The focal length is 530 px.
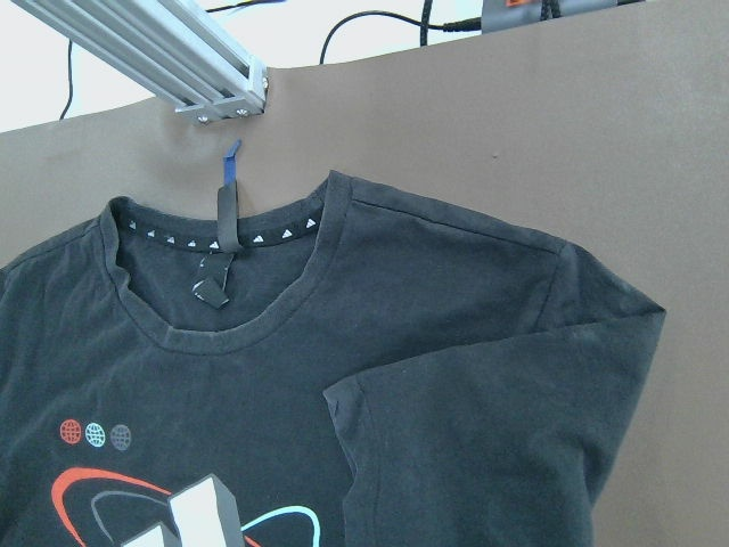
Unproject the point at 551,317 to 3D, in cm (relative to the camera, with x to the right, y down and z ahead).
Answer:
(9.6, 2.4, 27.3)

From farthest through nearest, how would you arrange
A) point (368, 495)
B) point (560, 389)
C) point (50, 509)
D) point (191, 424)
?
point (50, 509), point (191, 424), point (368, 495), point (560, 389)

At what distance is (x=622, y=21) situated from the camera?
0.957ft

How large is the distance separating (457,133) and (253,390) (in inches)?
7.99

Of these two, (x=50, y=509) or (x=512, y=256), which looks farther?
(x=50, y=509)

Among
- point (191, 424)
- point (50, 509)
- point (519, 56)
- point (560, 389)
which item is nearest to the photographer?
point (560, 389)

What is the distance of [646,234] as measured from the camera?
26.8 centimetres

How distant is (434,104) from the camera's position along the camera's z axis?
325 millimetres

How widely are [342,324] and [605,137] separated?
181 millimetres

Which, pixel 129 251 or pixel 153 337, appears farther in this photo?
pixel 129 251

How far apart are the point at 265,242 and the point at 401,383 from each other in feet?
0.43

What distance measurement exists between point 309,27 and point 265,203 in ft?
0.76

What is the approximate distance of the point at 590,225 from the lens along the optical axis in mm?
279

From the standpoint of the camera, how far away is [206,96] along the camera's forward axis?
0.35m

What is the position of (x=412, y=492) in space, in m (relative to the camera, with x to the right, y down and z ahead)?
(0.023, 0.110, 0.262)

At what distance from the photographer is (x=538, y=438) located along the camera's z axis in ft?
0.82

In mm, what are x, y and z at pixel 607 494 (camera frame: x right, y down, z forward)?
(117, 108, 255)

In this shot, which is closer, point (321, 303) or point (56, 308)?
point (321, 303)

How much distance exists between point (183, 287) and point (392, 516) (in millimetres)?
208

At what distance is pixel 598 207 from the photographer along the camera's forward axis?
0.916ft

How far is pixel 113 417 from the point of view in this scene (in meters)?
0.37

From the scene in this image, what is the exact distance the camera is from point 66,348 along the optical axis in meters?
0.40

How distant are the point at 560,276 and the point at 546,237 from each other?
0.87 inches
